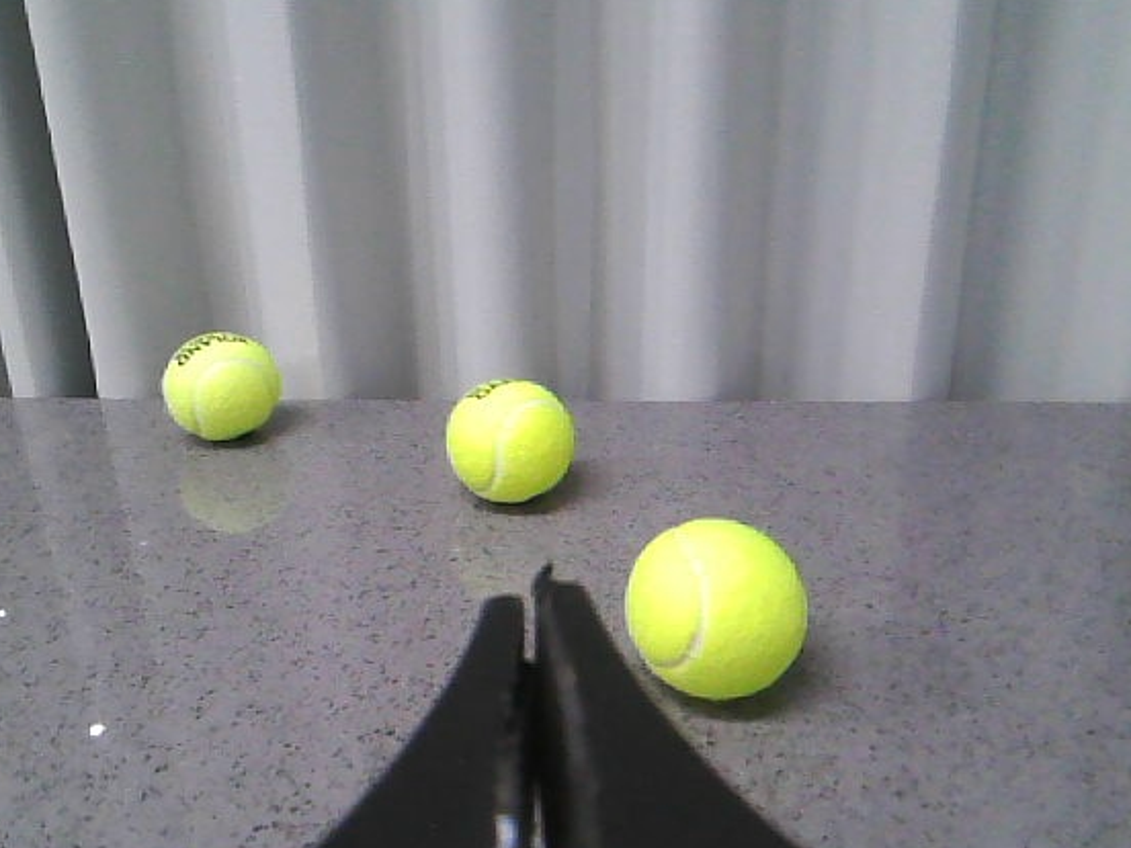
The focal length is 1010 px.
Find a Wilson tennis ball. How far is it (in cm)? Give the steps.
Location: (714, 595)
Edges: (625, 609), (806, 609)
Apparent size = 806 − 625 = 181 px
True size ≈ 6.6 cm
Distance from the camera = focal length × true size ÷ apparent size = 1010 × 6.6 ÷ 181 = 36.8 cm
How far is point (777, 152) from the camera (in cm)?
65.7
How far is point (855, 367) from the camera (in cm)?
69.0
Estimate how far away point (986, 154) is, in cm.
65.2
